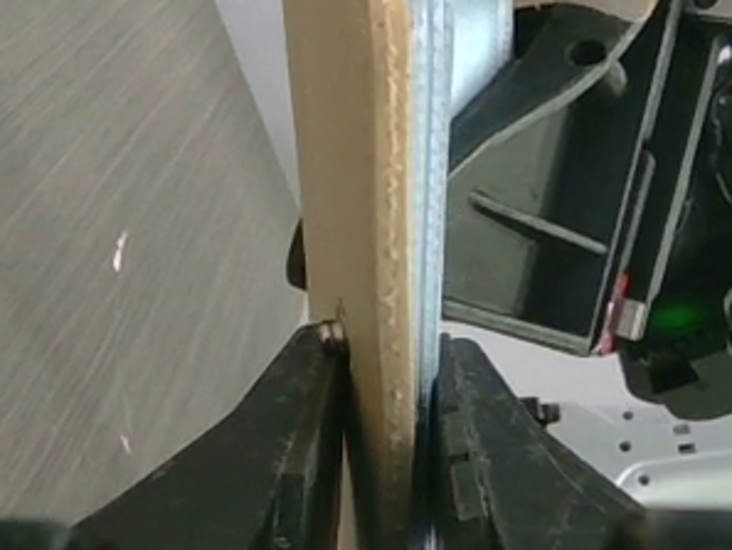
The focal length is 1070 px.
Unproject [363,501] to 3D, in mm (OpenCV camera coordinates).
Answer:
(0, 27, 130)

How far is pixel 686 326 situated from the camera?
35.9cm

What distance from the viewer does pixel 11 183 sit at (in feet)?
1.340

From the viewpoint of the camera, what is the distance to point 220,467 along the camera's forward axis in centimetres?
9.4

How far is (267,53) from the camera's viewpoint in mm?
746

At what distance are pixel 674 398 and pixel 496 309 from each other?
0.549 feet

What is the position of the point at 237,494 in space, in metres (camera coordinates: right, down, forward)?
(-0.010, 0.018, 0.088)

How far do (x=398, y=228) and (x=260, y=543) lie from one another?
0.048m

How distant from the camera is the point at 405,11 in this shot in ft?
0.349

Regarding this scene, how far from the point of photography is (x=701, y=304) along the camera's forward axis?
35.7 cm

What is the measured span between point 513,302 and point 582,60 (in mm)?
55

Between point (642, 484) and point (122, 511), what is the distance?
470 millimetres

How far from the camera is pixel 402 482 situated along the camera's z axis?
12.5cm

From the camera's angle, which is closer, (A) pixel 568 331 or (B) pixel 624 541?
(B) pixel 624 541

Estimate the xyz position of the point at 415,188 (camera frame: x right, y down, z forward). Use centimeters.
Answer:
(0.5, -0.9, 11.5)

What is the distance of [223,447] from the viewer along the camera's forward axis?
9.9 centimetres

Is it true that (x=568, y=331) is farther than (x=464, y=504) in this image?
Yes

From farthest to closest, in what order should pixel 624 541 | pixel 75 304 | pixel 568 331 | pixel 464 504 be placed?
pixel 75 304
pixel 568 331
pixel 464 504
pixel 624 541

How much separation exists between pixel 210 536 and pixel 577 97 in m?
0.184

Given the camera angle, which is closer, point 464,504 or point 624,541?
point 624,541

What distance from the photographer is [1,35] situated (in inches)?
16.94

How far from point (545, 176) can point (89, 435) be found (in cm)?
24.6

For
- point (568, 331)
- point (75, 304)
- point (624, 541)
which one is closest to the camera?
point (624, 541)
